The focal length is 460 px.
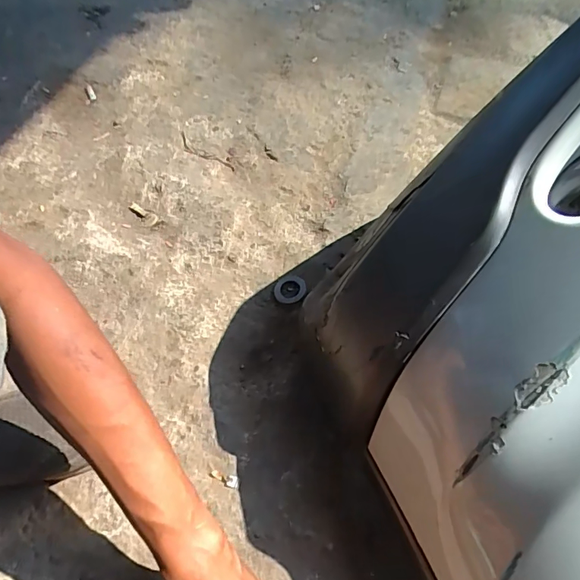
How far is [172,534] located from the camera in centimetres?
35.4

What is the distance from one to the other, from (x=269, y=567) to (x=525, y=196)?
0.424 meters

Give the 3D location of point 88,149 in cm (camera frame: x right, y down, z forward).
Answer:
(-33.8, -23.6, 76.8)

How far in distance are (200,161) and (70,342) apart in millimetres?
491

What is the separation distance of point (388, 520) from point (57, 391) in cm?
37.2

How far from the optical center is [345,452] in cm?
51.7

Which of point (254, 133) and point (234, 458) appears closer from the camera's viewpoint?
point (234, 458)

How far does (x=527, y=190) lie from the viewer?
0.358m

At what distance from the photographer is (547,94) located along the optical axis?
1.206 feet

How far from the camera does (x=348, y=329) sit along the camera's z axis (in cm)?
44.2

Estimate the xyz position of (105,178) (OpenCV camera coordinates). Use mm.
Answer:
(-293, -177, 726)

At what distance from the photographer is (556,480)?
1.064 feet

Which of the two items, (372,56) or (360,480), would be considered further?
(372,56)

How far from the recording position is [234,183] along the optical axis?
735 mm

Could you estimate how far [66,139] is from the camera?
0.779 m

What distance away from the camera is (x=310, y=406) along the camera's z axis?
542 mm

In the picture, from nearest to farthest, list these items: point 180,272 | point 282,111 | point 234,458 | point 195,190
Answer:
point 234,458 → point 180,272 → point 195,190 → point 282,111

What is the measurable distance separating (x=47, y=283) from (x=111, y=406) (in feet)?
0.330

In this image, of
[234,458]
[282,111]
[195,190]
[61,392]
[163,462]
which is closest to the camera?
[61,392]

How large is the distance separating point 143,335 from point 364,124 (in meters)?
0.504

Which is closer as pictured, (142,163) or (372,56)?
(142,163)

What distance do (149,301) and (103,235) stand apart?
13.9cm

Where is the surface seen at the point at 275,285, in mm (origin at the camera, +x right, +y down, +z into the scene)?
(-20, -6, 632)
